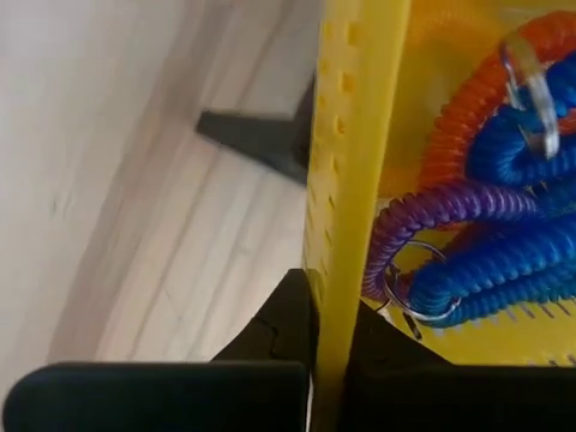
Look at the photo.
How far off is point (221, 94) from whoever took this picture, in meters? 0.23 m
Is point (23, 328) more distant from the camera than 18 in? No
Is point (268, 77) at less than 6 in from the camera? No
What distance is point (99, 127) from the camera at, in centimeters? 21 cm
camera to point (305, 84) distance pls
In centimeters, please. 25 cm
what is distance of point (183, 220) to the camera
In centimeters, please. 24 cm
